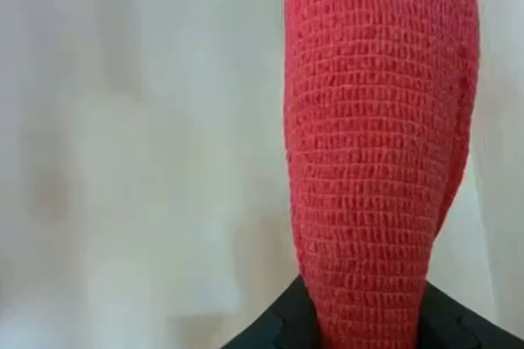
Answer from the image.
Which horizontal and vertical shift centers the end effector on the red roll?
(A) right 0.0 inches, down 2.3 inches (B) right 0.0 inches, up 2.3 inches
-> (B)
